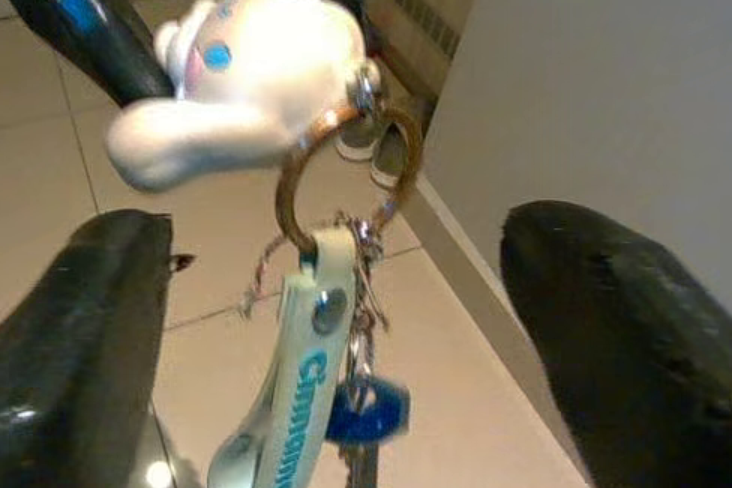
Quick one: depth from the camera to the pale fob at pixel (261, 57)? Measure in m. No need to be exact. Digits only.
0.10
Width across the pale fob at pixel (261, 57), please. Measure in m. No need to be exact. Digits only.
0.03
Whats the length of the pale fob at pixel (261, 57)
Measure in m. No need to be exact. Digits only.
0.05
